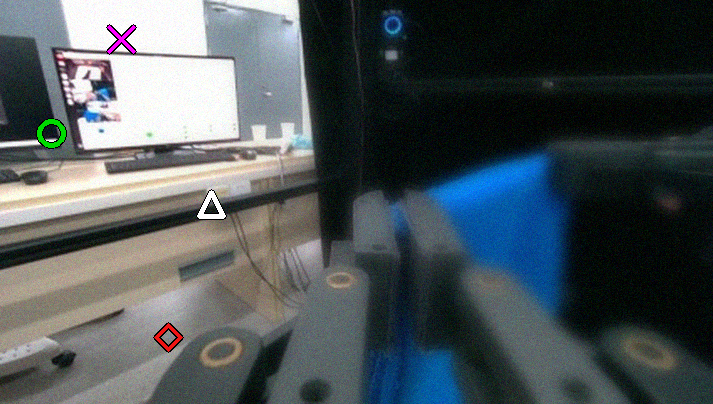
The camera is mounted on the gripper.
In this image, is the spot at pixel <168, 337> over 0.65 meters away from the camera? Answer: Yep
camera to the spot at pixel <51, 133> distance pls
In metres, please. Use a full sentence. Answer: The camera sees the spot at pixel <51, 133> at a depth of 1.26 meters.
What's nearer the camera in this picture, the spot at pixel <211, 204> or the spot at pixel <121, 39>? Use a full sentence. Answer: Measured from the camera, the closer of the spot at pixel <211, 204> and the spot at pixel <121, 39> is the spot at pixel <211, 204>.
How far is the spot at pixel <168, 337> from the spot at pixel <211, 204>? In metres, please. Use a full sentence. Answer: A string stretched from the spot at pixel <168, 337> to the spot at pixel <211, 204> would measure 0.89 meters.
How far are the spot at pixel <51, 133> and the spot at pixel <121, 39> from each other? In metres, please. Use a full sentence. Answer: Measured point to point, the spot at pixel <51, 133> and the spot at pixel <121, 39> are 2.20 meters apart.
